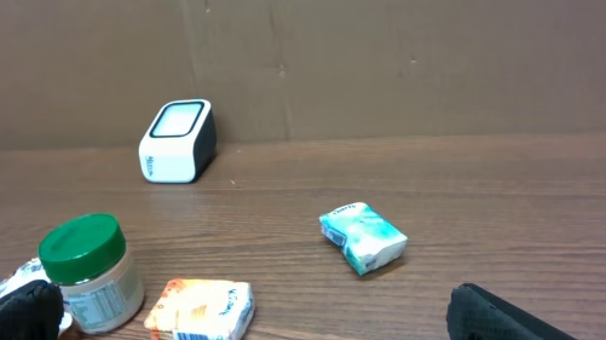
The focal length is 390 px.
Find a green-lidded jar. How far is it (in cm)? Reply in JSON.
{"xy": [85, 255], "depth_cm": 30.4}
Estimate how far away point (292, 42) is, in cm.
59.1
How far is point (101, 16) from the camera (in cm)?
66.4
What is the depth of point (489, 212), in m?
0.408
